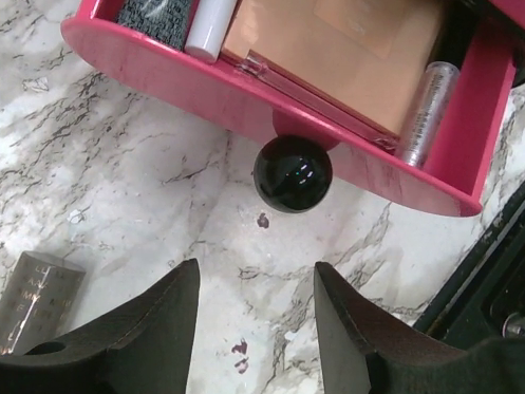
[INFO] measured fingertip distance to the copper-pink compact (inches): 4.2
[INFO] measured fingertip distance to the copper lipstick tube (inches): 4.3
